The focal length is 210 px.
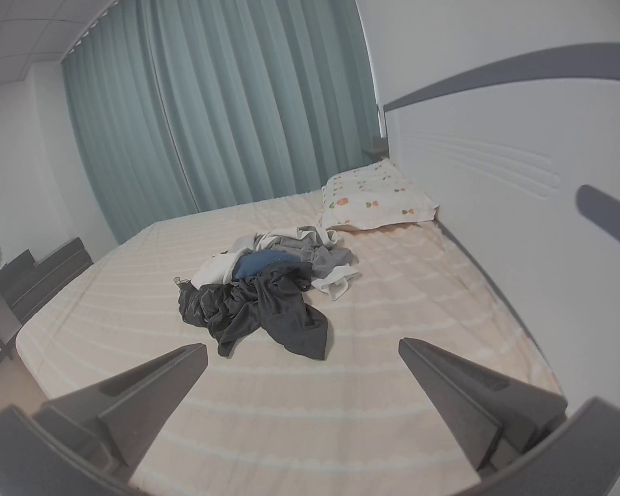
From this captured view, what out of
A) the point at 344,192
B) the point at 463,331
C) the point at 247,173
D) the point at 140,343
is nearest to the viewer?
the point at 463,331

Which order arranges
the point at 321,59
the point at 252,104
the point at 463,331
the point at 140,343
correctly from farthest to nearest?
the point at 252,104
the point at 321,59
the point at 140,343
the point at 463,331

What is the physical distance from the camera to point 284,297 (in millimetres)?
476

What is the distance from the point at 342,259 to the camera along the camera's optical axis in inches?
21.83

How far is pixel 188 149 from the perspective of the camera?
5.134 feet

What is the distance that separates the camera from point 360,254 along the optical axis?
612 millimetres

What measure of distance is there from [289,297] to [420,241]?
42.8 centimetres

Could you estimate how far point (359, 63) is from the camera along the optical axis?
116.0 centimetres

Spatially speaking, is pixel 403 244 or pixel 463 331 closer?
pixel 463 331

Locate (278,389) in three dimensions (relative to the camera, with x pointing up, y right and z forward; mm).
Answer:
(-242, -52, 319)

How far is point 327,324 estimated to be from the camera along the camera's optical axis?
15.98 inches

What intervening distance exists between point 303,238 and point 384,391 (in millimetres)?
416

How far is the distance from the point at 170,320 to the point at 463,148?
89.2 centimetres

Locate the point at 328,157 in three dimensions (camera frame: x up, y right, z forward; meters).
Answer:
(0.699, 0.152, 1.554)

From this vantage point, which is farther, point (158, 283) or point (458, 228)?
point (158, 283)

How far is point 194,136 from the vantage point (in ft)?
4.915

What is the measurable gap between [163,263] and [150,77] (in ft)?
5.842

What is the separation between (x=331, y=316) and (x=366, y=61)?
64.66 inches

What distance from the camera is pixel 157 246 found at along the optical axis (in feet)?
3.463

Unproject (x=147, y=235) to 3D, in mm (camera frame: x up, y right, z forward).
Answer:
(88, -1219, 1317)

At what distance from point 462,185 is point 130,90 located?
2.597m

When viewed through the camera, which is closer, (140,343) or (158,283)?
(140,343)

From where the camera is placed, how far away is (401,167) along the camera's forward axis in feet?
3.184
